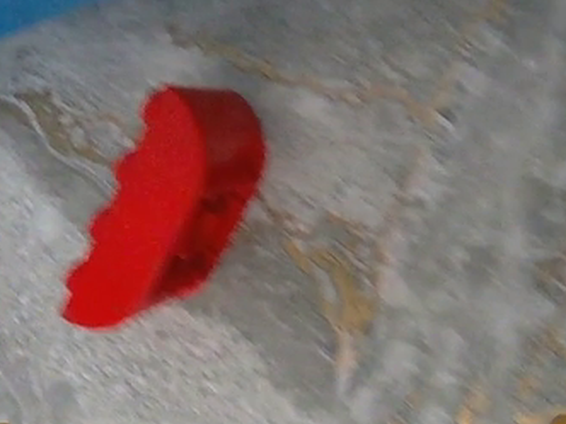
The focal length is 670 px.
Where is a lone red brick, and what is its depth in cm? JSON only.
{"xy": [164, 206], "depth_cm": 14.6}
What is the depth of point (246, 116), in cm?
16.3
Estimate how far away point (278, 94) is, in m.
0.166
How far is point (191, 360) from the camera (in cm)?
18.5
